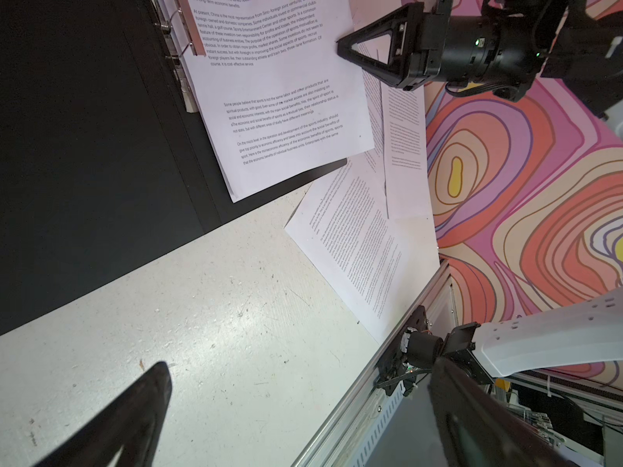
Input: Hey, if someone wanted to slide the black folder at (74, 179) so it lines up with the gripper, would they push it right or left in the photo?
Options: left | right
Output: right
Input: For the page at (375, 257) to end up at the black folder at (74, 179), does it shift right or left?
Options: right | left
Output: left
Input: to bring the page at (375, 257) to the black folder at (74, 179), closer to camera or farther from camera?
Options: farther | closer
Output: closer
